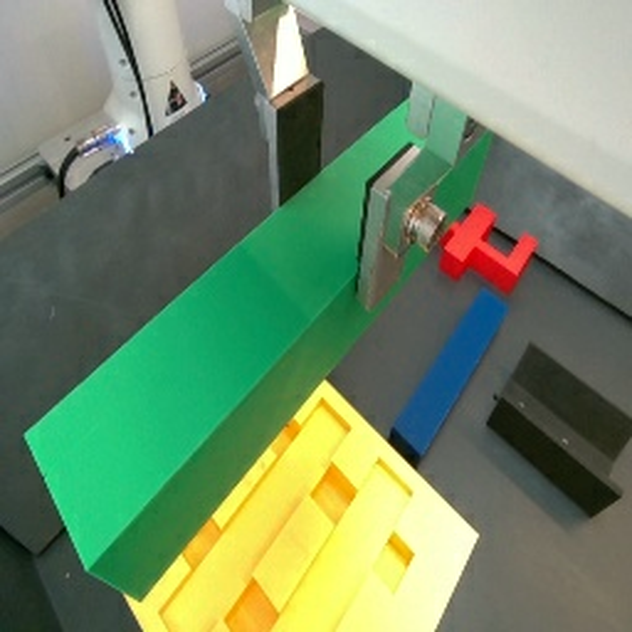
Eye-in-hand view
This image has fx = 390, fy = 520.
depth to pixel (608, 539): 38.3 cm.
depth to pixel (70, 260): 38.9 cm.
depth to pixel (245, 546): 34.3 cm.
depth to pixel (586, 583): 36.5 cm.
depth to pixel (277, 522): 35.2 cm.
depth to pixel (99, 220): 40.5 cm.
